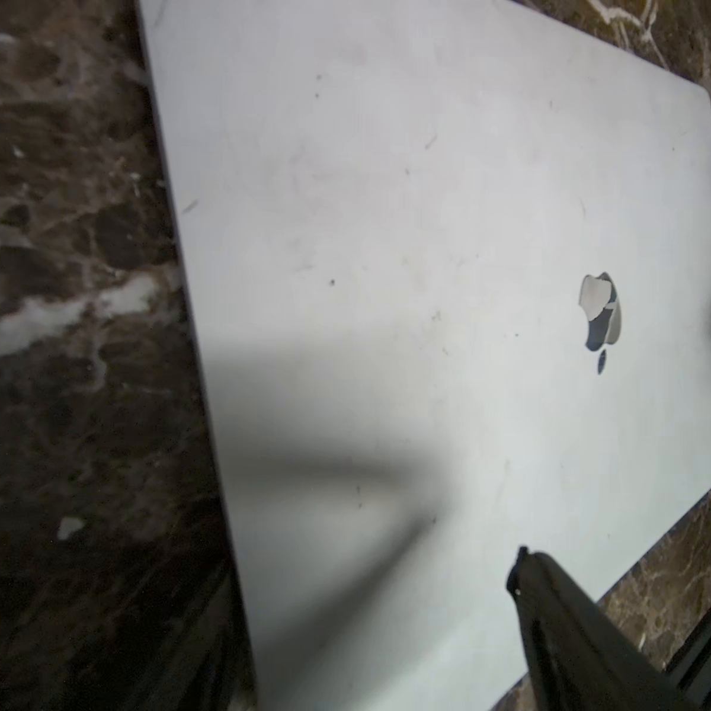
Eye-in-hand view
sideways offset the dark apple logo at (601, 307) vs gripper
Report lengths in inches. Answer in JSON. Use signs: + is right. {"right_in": 4}
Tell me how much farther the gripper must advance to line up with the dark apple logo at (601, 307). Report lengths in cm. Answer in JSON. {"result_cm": 9}
